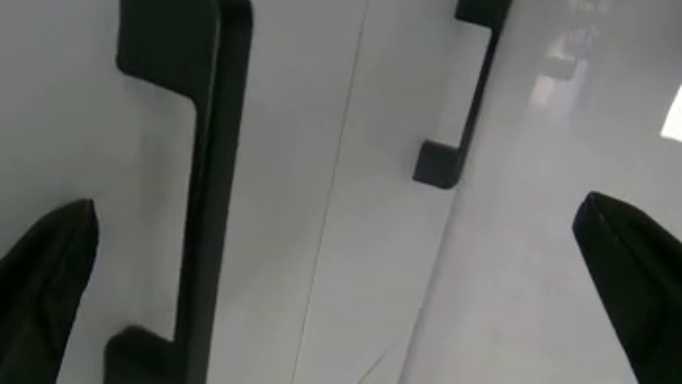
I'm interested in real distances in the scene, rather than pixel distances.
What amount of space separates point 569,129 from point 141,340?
41.6 centimetres

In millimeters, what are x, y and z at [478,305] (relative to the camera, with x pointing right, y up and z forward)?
(121, -102, 567)

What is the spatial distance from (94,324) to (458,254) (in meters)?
0.441

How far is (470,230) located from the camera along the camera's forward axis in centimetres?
55.4

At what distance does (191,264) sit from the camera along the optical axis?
0.470ft

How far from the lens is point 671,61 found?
18.36 inches

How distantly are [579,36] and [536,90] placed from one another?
47mm

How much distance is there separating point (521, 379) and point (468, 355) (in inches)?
1.95

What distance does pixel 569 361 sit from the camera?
0.545m

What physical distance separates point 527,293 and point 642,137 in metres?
0.153

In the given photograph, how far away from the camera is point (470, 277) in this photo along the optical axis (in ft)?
1.852

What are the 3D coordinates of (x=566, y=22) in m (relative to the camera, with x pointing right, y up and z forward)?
(0.161, 0.121, 0.486)

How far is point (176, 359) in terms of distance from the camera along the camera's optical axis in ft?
0.501

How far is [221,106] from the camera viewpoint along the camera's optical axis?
0.431ft

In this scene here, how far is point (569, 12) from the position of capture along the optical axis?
19.08 inches

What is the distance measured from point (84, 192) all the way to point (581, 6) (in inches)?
16.97

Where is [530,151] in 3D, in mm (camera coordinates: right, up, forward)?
(148, 30, 519)

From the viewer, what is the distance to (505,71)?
51.2cm
